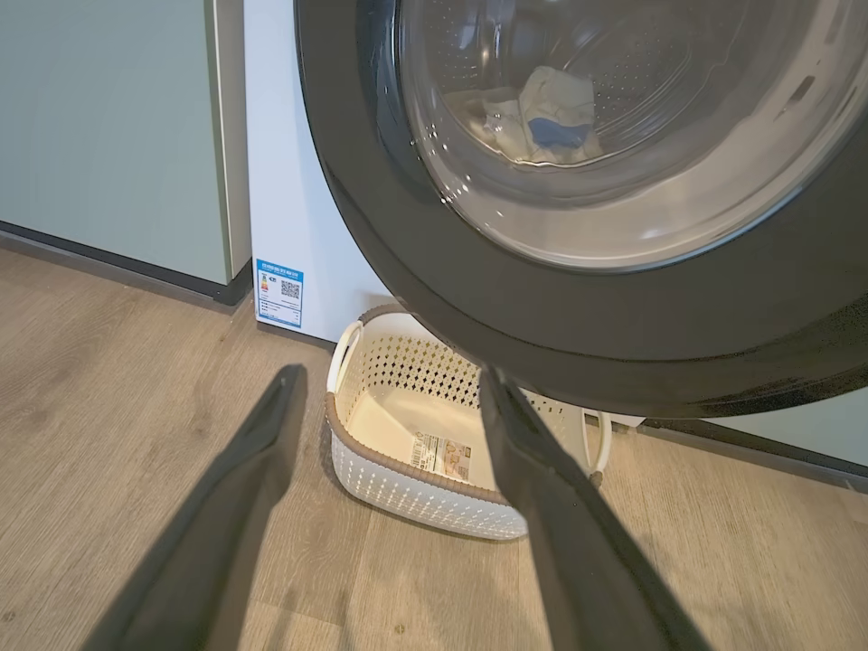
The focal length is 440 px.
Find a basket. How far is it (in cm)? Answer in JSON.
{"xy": [447, 485], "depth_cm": 40.5}
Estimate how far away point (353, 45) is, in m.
0.36
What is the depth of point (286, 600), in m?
0.44
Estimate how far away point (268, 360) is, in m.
0.67
